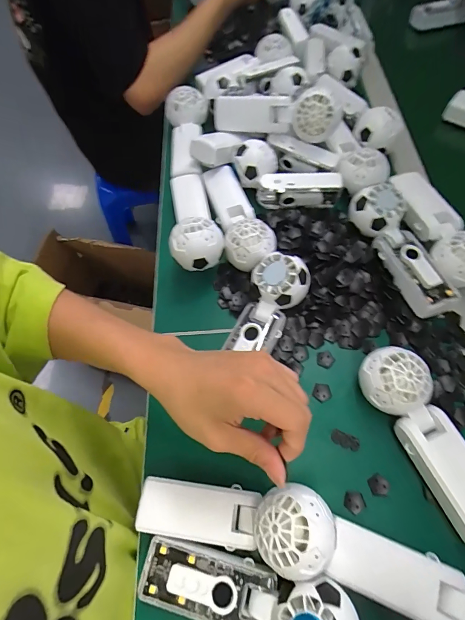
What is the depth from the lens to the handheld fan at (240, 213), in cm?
44.5
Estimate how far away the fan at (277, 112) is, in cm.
46.1
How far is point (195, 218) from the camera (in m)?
0.414
